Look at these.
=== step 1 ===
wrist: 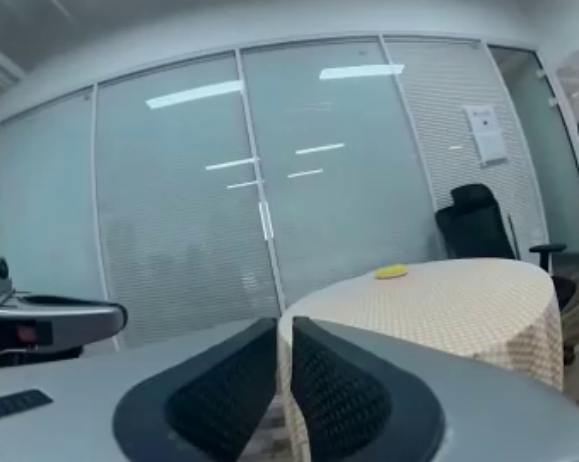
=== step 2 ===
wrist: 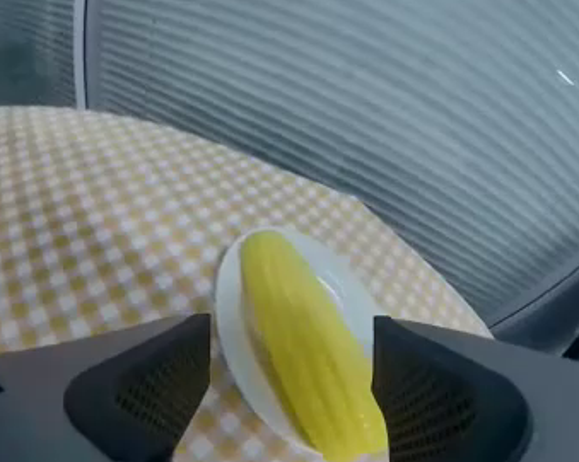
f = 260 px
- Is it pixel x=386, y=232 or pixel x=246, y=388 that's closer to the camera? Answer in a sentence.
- That would be pixel x=246, y=388.
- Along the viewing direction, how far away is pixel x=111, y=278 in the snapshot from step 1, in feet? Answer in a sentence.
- I'd estimate 4.8 feet.
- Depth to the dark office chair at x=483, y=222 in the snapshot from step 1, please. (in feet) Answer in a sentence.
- I'd estimate 4.8 feet.
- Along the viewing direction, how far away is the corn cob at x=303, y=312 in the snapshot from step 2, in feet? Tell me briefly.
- About 0.6 feet.
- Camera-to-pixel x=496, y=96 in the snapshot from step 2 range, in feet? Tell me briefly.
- 0.9 feet, roughly.
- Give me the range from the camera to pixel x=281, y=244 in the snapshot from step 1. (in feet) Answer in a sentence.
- The depth is 5.1 feet.
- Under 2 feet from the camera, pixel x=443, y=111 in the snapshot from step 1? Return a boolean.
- False
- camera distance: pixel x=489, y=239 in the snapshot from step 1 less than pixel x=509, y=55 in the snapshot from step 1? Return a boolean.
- True
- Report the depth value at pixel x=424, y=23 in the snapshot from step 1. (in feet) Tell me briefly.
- 5.3 feet or so.
